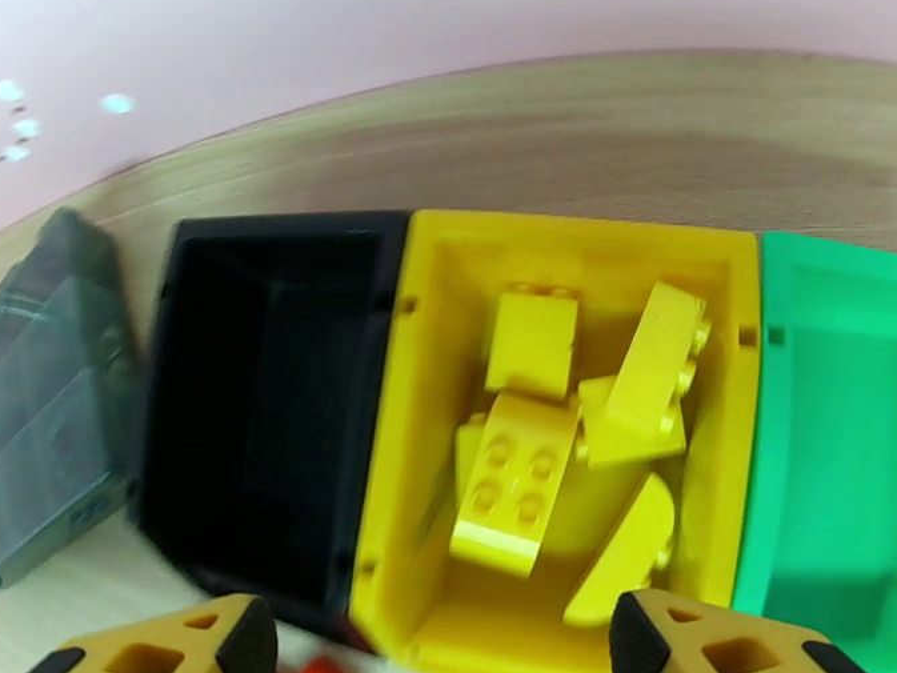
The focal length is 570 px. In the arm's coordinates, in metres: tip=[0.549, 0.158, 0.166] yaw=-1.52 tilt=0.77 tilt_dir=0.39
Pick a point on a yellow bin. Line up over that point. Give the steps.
Yellow bin: at (444, 616)
Where the gripper would land: (532, 551)
Offset right in the picture ≈ -0.043 m
Offset up in the picture ≈ -0.033 m
Picture right, in the arm's axes = (cos(yaw), sin(yaw)) = (cos(-1.52), sin(-1.52)) = (0.051, -0.999)
Picture up, in the arm's axes = (-sin(yaw), cos(yaw)) = (0.999, 0.051)
Move = offset right × picture right + offset up × picture up = -0.043 × (0.051, -0.999) + (-0.033) × (0.999, 0.051) = (-0.035, 0.041) m
Goal = tip + move = (0.549, 0.158) + (-0.035, 0.041) = (0.514, 0.199) m
Length of the move = √((-0.035)² + 0.041²) = 0.054 m
Lined up before moving (within 0.02 m)? 0.054 ≥ 0.02, so no
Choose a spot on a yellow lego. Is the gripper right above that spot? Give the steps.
Yellow lego: at (525, 444)
Where the gripper would land: (532, 551)
Offset right in the picture ≈ -0.002 m
Offset up in the picture ≈ 0.039 m
Picture right, in the arm's axes = (cos(yaw), sin(yaw)) = (cos(-1.52), sin(-1.52)) = (0.051, -0.999)
Picture up, in the arm's axes = (-sin(yaw), cos(yaw)) = (0.999, 0.051)
Move = offset right × picture right + offset up × picture up = -0.002 × (0.051, -0.999) + 0.039 × (0.999, 0.051) = (0.039, 0.004) m
Goal = tip + move = (0.549, 0.158) + (0.039, 0.004) = (0.588, 0.162) m
Length of the move = √(0.039² + 0.004²) = 0.039 m
Lined up (within 0.02 m)? 0.039 ≥ 0.02, so no
